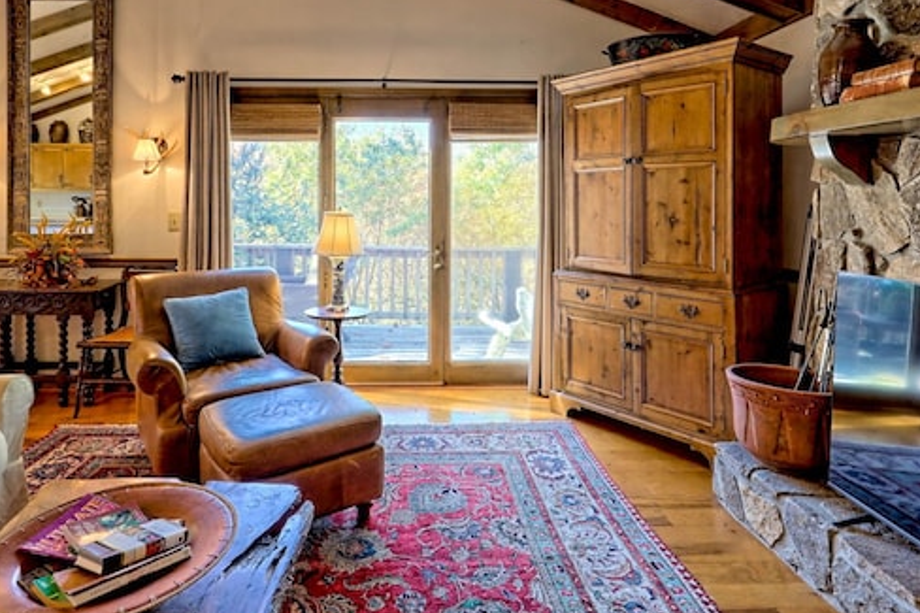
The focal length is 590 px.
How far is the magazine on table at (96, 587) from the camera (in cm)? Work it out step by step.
Edge pixels: (20, 583), (190, 554)
Real size ≈ 37.6 cm
Apparent size = √((190 − 20)² + (583 − 554)²) = 172 px
Depth = focal length × real size / apparent size = 590 × 37.6 / 172 = 129.0 cm
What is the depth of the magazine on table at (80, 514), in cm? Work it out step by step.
Edge pixels: (20, 549), (146, 517)
Real size ≈ 32.5 cm
Apparent size = √((146 − 20)² + (549 − 517)²) = 130 px
Depth = focal length × real size / apparent size = 590 × 32.5 / 130 = 147.5 cm
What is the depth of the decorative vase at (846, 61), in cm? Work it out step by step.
Edge pixels: (870, 19), (823, 105)
Real size ≈ 36.9 cm
Apparent size = √((870 − 823)² + (105 − 19)²) = 98 px
Depth = focal length × real size / apparent size = 590 × 36.9 / 98 = 222.2 cm
